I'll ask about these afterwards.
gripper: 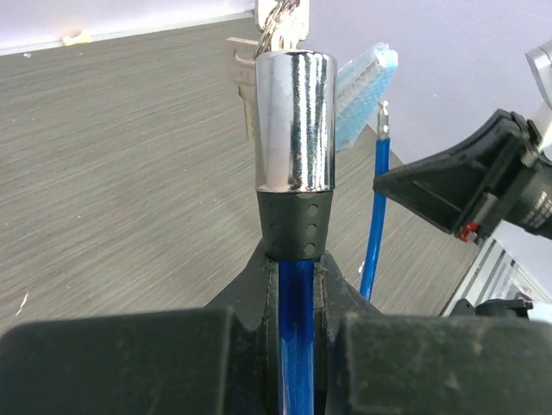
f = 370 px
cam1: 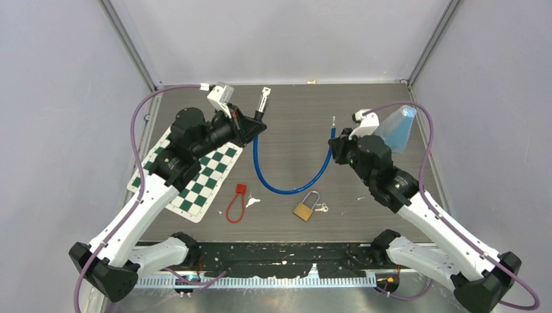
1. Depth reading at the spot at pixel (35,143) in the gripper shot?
0.503 m from the camera.
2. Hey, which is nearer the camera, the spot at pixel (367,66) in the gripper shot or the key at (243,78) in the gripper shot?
Looks like the key at (243,78) in the gripper shot.
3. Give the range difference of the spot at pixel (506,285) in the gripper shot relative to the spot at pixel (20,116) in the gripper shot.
Roughly 0.207 m farther from the camera.
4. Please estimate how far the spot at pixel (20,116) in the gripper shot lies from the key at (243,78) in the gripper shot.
Estimated: 0.512 m.
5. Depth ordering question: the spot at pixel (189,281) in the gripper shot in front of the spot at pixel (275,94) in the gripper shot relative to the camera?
no
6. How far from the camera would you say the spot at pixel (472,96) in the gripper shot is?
It's 0.665 m away.
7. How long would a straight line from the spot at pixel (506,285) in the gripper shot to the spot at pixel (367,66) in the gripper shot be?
Just about 0.524 m.
